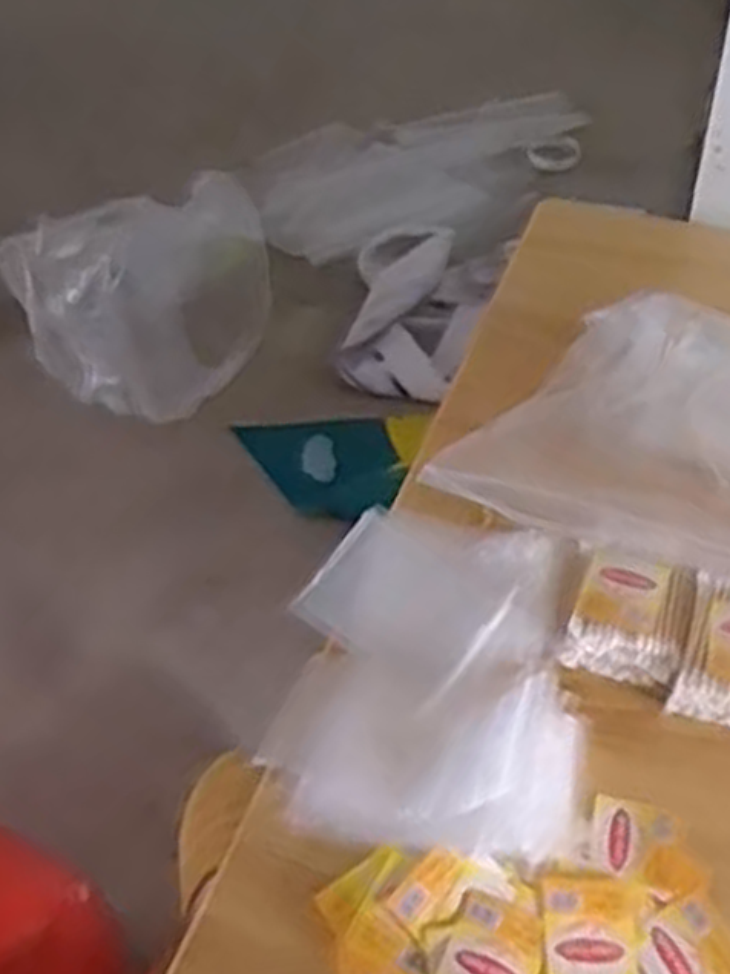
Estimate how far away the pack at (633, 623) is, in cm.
59.1
